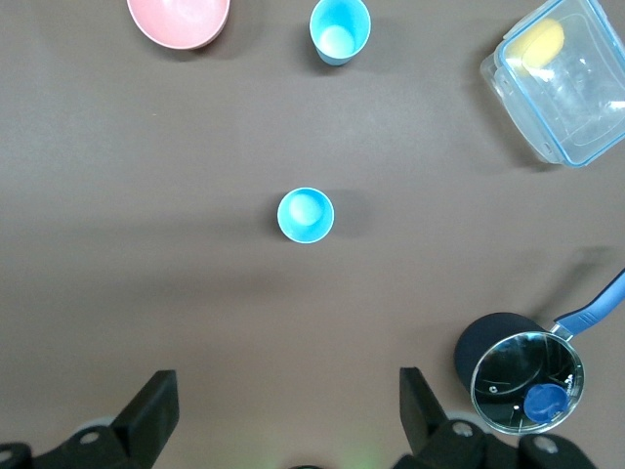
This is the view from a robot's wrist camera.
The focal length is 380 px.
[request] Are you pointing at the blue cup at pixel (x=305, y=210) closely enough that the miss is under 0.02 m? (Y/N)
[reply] N.
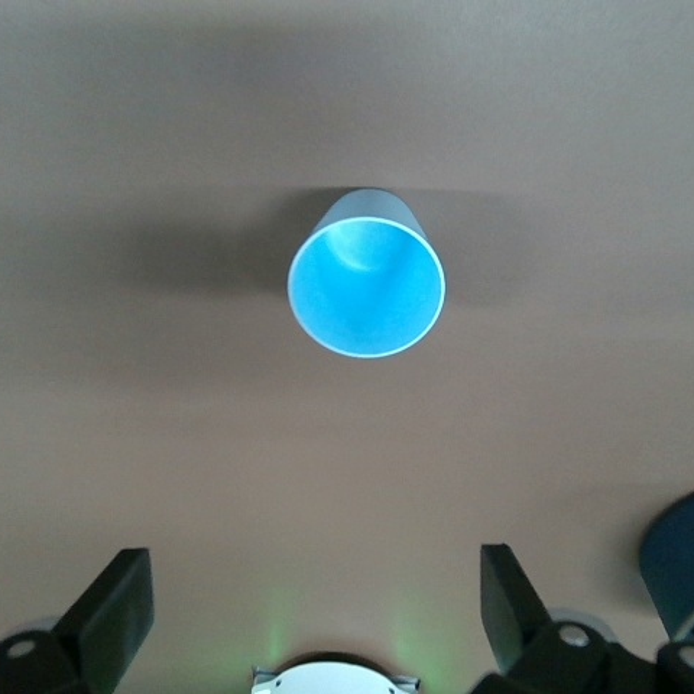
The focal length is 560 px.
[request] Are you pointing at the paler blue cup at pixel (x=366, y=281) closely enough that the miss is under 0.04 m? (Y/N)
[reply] N.
